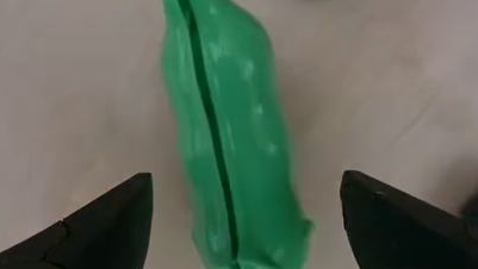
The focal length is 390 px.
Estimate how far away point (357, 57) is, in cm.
11.9
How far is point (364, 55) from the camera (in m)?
0.118
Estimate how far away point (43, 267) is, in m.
0.058
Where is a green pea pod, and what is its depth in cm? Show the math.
Position in the image: (253, 226)
Edges: (184, 158), (286, 134)
Span in pixels = sqrt((286 - 184)^2 + (158 - 134)^2) = 105 px
Real span ≈ 2.6 cm
Distance from the camera = focal length * real span / span in pixels = 390 * 2.6 / 105 = 9.7 cm
